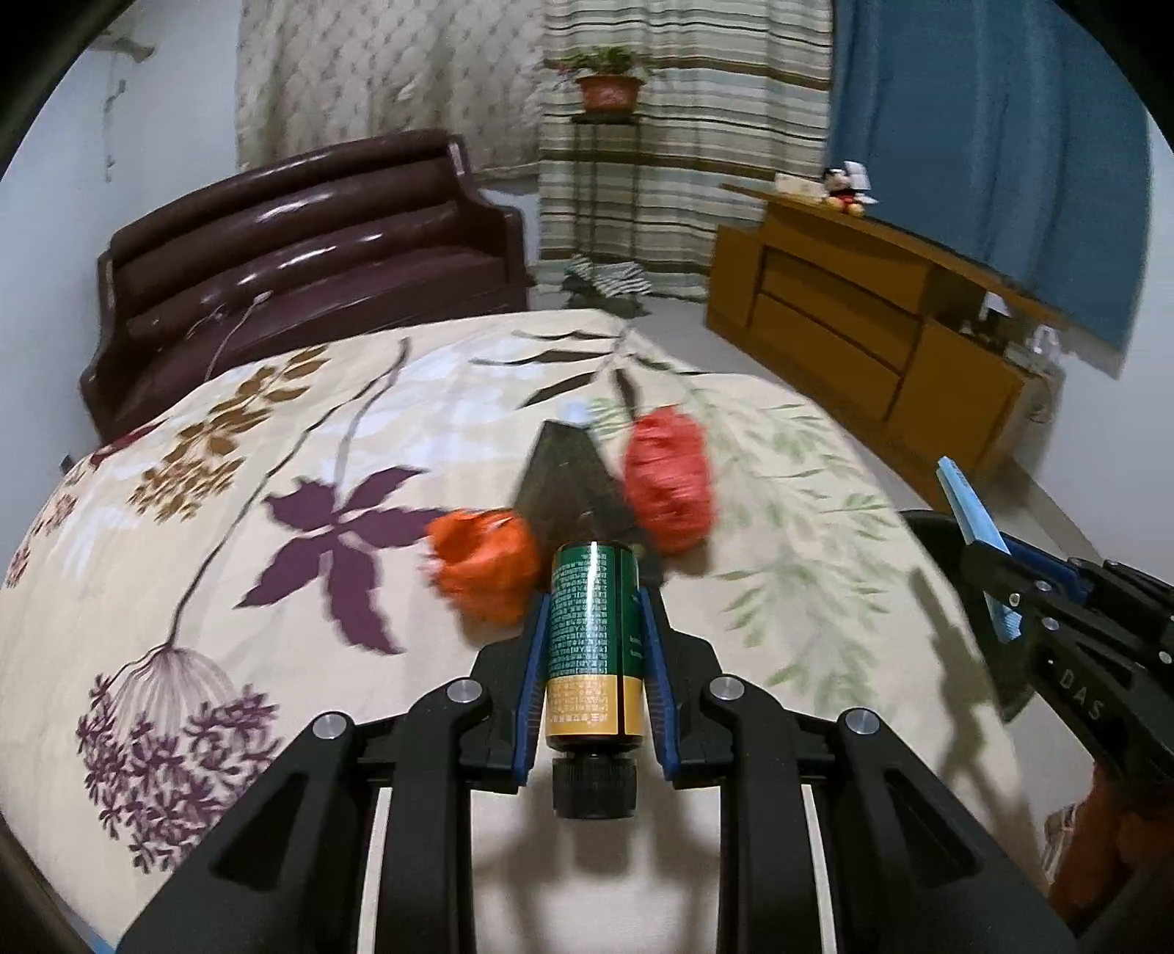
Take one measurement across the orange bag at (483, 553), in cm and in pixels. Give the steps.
Physical span ≈ 4.7 cm
Opposite edges: (480, 512), (491, 627)
Apparent span = √((491 - 480)² + (627 - 512)²) = 116 px
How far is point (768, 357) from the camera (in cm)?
159.4
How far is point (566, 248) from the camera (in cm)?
204.3
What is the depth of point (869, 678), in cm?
15.7
